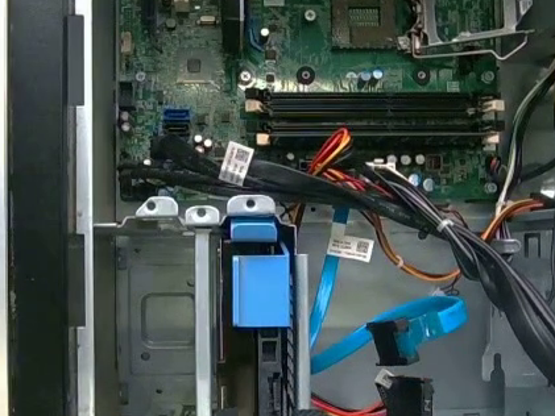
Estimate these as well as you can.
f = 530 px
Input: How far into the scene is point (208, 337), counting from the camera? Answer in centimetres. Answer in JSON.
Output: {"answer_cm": 18.9}
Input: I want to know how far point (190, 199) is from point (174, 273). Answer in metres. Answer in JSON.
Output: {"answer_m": 0.050}
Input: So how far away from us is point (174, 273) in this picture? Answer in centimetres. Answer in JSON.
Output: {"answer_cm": 33.8}
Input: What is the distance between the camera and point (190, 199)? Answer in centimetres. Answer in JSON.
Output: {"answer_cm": 33.2}
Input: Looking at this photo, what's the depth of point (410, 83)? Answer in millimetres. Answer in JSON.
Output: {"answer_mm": 349}
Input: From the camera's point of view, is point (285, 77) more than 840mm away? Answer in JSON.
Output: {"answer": false}
